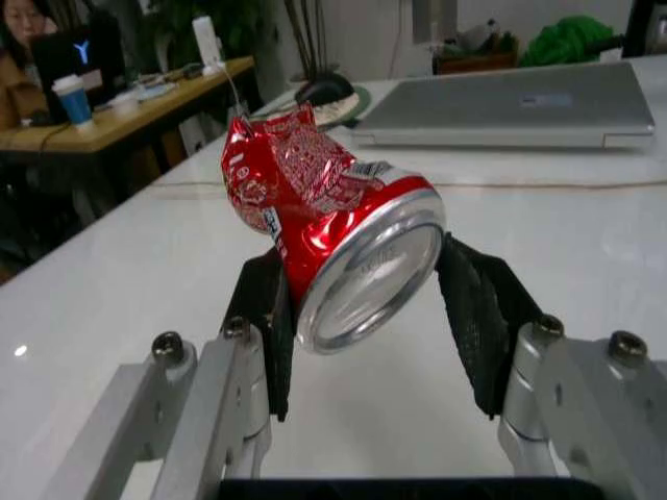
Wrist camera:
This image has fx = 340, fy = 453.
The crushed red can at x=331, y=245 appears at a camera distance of 0.105 m.
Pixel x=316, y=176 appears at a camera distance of 0.125 m.
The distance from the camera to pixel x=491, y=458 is 0.160 m.
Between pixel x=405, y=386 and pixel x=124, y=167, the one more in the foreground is pixel x=405, y=386.
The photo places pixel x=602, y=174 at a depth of 0.292 m.
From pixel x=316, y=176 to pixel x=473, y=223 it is 0.206 m.
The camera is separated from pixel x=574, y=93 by 0.379 m.
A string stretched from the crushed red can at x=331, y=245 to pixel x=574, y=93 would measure 0.411 m.
